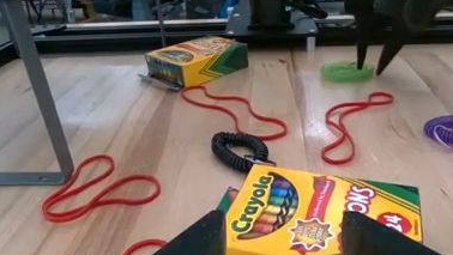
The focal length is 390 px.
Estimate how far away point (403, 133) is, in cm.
32.4
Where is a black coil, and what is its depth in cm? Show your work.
Pixel: (225, 140)
Edge pixels: (213, 150), (268, 155)
Size in the image = √((268 − 213)² + (155 − 150)²) = 55 px
Real size ≈ 4.2 cm
Depth = focal length × real size ÷ size in the image = 390 × 4.2 ÷ 55 = 29.8 cm
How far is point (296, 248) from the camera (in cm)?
18.0
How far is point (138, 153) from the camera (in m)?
0.311
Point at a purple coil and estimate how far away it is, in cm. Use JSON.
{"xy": [438, 128], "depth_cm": 31.2}
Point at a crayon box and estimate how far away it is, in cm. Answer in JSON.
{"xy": [289, 204], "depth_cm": 20.7}
